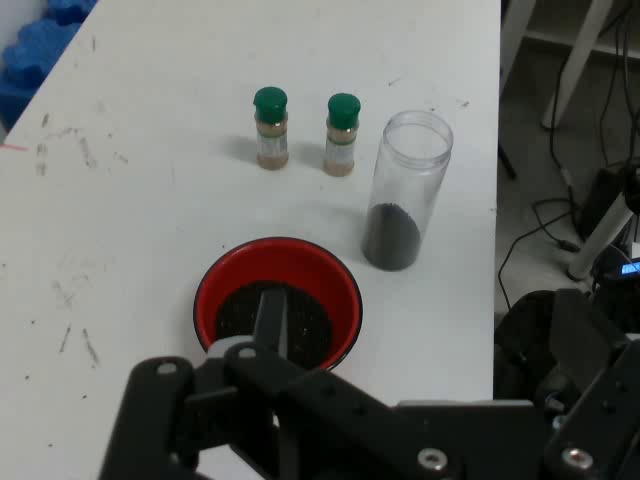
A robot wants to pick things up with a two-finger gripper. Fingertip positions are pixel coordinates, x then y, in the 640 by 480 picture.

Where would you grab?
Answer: [[317, 121], [367, 126]]

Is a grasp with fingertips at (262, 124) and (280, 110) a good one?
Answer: No

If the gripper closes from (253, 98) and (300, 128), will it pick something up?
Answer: Yes

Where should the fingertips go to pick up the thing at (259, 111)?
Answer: [[244, 118], [297, 117]]

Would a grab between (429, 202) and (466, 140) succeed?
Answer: No

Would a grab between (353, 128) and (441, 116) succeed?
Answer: No

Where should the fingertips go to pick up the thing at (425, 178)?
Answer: [[369, 147], [459, 167]]

